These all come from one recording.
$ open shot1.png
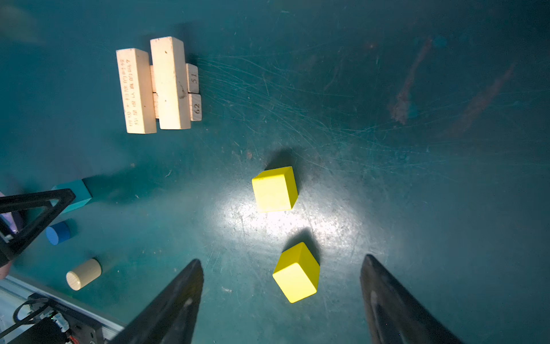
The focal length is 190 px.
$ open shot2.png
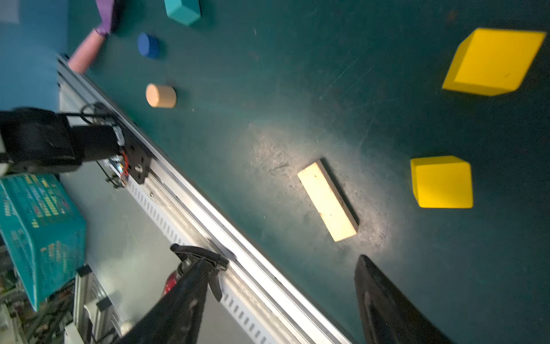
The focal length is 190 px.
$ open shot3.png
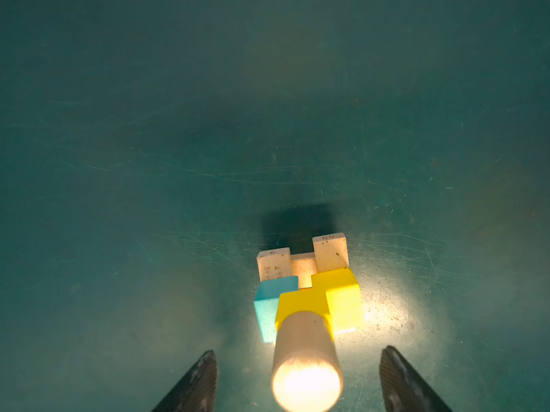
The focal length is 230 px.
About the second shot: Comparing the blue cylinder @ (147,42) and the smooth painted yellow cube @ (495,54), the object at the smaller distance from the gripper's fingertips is the smooth painted yellow cube.
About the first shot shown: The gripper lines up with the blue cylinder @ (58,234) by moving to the left.
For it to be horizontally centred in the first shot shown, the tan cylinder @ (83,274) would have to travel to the right.
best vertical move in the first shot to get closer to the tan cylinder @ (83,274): down
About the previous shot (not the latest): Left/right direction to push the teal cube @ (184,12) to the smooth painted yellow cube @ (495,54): right.
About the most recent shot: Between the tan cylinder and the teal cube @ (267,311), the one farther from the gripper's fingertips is the teal cube.
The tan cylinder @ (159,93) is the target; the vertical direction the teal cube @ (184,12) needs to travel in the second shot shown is down.
